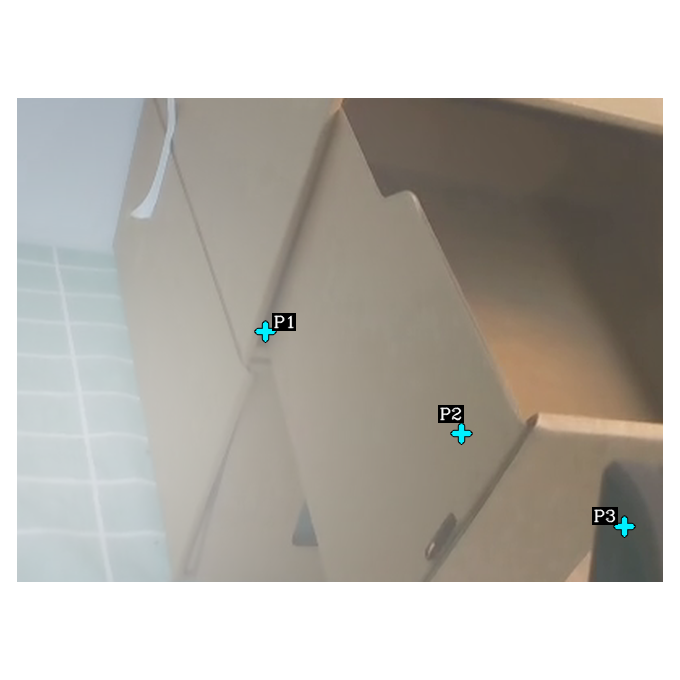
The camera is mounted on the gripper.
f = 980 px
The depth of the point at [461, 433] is 28 cm.
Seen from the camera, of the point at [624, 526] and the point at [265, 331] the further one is the point at [265, 331].
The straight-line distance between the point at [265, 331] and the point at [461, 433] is 17 cm.
